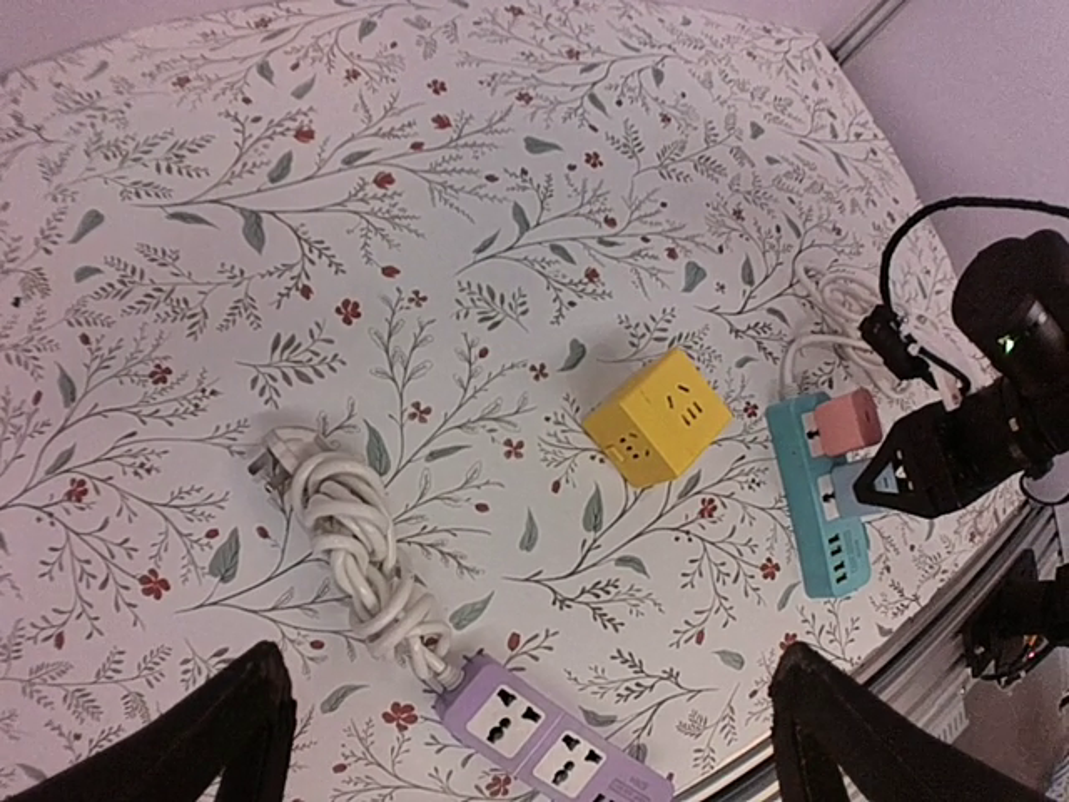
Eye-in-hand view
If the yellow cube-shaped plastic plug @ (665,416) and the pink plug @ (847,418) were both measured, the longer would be the yellow cube-shaped plastic plug.
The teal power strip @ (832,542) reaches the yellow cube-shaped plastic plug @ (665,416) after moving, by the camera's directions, 151 millimetres left, 99 millimetres up and 56 millimetres back.
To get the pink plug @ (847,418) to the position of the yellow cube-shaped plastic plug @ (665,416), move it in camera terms 151 millimetres left, 5 millimetres up and 43 millimetres back.
